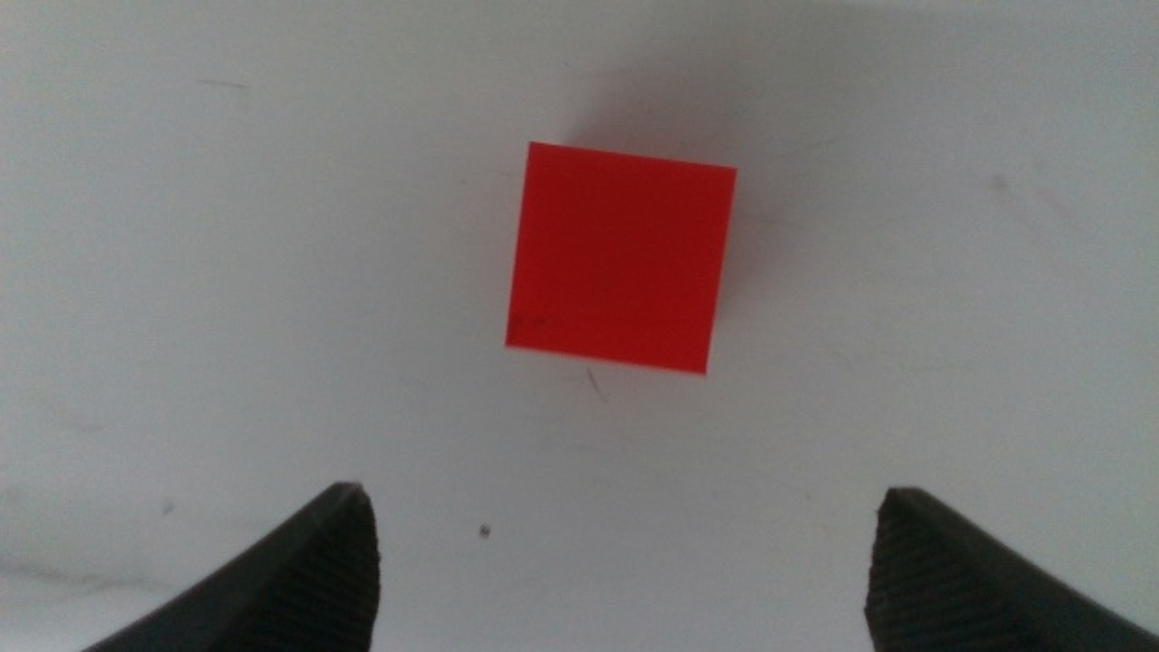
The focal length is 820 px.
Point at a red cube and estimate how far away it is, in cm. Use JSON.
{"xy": [625, 214], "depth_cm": 19.0}
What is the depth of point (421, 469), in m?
0.253
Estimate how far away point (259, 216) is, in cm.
24.8
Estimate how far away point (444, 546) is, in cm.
25.5
